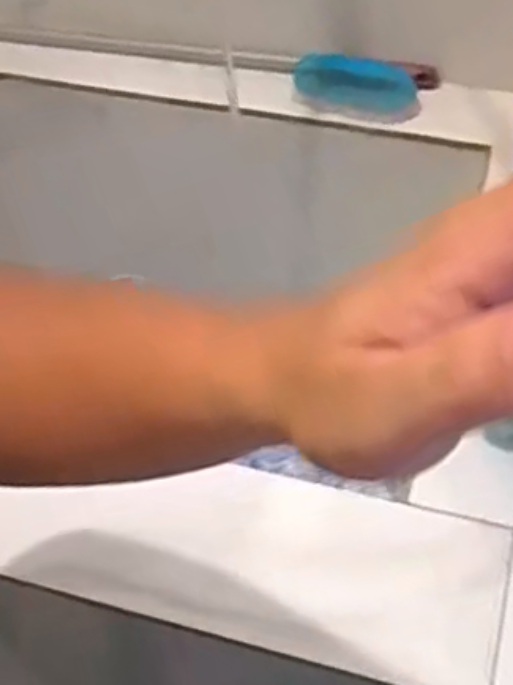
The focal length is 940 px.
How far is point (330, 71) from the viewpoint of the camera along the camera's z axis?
945mm

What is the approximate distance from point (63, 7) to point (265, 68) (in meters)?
0.230

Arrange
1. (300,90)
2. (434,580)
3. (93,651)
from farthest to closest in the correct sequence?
(300,90), (93,651), (434,580)

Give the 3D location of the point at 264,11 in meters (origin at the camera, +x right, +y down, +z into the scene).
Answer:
(0.007, -0.348, 1.011)

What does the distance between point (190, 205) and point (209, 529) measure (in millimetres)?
476

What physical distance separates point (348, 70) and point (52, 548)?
561 mm

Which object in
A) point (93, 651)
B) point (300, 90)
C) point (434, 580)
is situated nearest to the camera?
point (434, 580)

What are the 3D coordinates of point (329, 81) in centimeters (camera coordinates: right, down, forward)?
(7.1, -25.7, 94.4)

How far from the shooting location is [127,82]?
0.993 meters

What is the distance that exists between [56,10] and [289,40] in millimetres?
256

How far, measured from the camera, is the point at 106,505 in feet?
2.188

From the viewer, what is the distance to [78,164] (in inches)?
40.26

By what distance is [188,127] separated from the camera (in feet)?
3.222

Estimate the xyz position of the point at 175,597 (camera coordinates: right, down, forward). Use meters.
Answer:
(-0.054, 0.171, 0.616)

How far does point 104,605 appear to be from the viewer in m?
0.620

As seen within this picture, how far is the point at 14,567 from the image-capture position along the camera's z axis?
2.077 feet

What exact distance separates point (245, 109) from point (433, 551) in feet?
1.700

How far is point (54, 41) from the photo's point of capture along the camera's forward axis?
3.444 ft

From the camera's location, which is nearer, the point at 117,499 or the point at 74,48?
the point at 117,499

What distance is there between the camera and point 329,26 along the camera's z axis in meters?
1.044

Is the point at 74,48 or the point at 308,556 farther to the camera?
the point at 74,48

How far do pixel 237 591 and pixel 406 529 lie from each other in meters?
0.123
